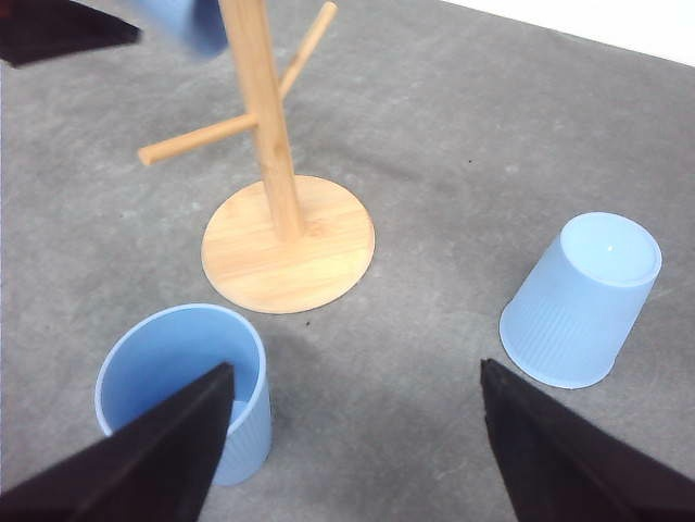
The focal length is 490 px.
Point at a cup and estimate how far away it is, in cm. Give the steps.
Location: (566, 325)
Endpoints: (537, 378), (620, 216)
Size in the image = √((620 − 537)² + (378 − 216)²) = 182 px
Physical size ≈ 12.6 cm
Distance from the camera = focal length × physical size / size in the image = 490 × 12.6 / 182 = 33.9 cm
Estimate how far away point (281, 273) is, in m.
0.402
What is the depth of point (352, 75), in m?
0.597
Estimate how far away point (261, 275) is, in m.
0.402
